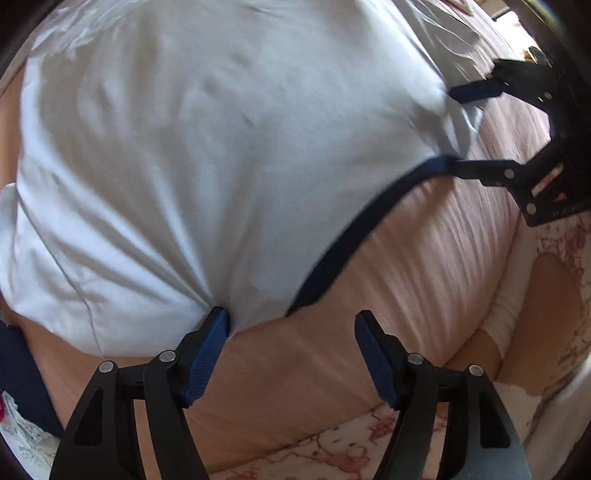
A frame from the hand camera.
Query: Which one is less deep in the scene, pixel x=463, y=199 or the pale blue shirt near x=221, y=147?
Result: The pale blue shirt near x=221, y=147 is nearer.
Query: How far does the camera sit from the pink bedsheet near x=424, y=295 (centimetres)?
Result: 13.1 centimetres from the camera.
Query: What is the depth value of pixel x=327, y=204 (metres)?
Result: Looks like 0.114 metres.
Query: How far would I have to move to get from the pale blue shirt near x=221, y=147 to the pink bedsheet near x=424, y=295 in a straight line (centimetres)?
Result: I get 15.3 centimetres.
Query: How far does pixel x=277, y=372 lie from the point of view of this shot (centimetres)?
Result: Around 11.5 centimetres.
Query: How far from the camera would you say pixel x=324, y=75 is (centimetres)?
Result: I'd estimate 11.3 centimetres.
